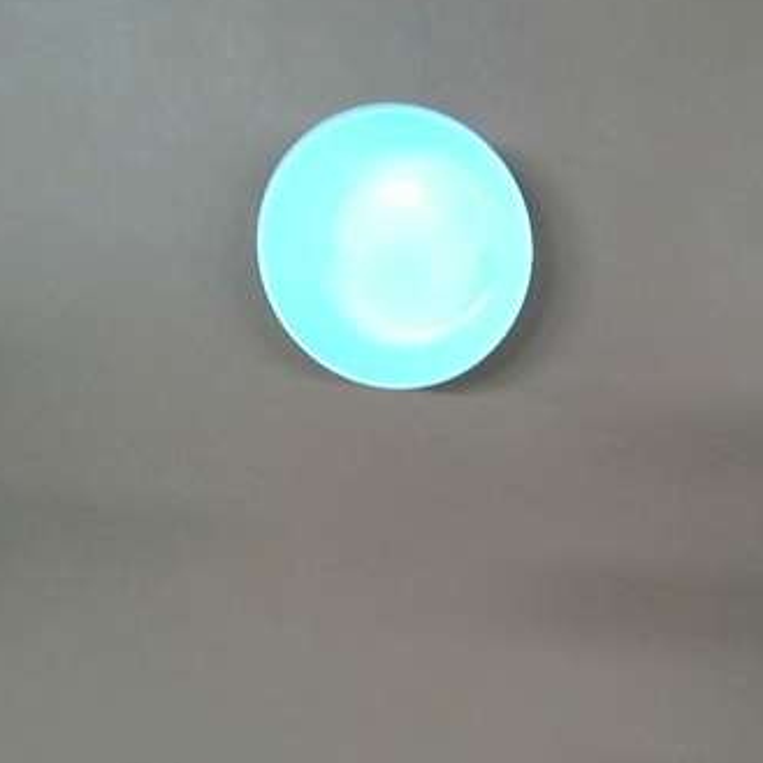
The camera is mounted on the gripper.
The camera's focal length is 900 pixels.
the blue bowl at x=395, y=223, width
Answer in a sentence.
My estimate is 0.123 m.
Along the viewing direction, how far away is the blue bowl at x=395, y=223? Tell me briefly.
Looks like 0.423 m.
